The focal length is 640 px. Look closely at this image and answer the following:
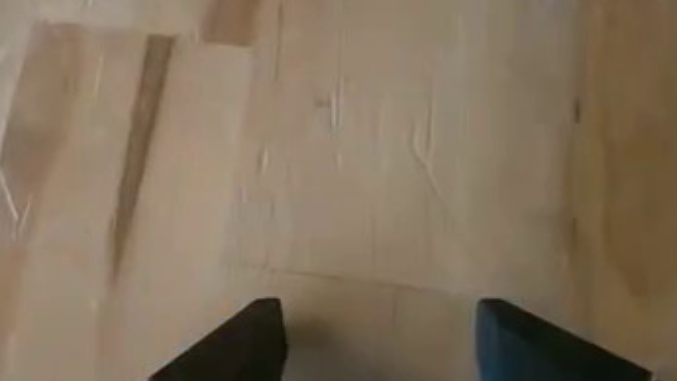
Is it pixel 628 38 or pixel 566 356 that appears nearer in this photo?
pixel 566 356

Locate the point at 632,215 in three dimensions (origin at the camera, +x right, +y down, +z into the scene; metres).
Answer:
(0.052, 0.004, 0.113)

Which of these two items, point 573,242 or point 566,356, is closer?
point 566,356

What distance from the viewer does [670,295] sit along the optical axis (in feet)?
0.36

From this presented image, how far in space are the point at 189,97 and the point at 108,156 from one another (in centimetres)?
1.8

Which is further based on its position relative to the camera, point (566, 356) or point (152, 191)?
point (152, 191)

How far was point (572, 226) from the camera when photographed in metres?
0.11

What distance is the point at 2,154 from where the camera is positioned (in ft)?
0.36

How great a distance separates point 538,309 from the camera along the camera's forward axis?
0.355 feet

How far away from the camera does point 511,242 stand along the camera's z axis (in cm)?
11.1

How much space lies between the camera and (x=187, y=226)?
0.354 feet

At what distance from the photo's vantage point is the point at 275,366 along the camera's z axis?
0.09 meters

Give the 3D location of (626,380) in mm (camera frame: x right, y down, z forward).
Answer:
(33, 22, 73)

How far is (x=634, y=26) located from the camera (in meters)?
0.12

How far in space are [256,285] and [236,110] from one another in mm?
31

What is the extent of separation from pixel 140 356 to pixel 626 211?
0.09m

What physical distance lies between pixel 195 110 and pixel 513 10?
6.2 cm

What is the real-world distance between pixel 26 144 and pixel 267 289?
50mm

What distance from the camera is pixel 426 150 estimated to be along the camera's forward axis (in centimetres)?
11.4

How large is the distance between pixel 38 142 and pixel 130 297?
0.03 metres

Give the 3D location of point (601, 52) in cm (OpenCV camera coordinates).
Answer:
(4.9, -2.6, 12.0)
